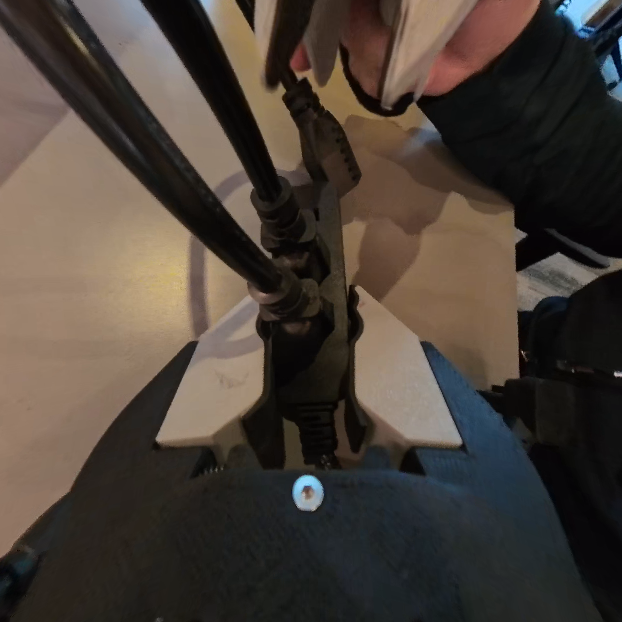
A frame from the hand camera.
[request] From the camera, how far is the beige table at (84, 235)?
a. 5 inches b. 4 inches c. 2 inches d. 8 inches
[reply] a. 5 inches
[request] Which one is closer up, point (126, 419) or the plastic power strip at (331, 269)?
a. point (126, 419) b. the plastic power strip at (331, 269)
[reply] a. point (126, 419)
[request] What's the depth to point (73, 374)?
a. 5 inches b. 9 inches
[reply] a. 5 inches
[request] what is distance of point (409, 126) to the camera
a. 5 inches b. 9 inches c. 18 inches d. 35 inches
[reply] b. 9 inches
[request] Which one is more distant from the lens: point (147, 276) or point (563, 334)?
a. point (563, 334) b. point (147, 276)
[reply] a. point (563, 334)
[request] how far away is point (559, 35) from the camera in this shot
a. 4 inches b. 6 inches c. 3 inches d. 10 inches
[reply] b. 6 inches
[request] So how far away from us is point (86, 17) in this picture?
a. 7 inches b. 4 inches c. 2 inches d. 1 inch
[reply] a. 7 inches
